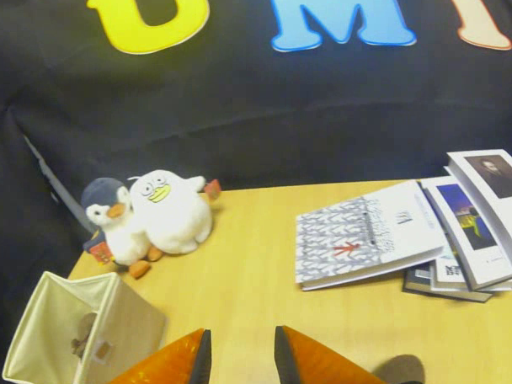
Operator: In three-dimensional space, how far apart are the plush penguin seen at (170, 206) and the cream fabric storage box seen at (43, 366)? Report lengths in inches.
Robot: 17.1 in
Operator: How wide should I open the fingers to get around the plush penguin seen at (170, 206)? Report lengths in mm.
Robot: 149 mm
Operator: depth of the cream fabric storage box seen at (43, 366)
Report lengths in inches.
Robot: 12.7 in
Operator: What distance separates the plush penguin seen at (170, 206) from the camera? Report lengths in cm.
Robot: 53.0 cm
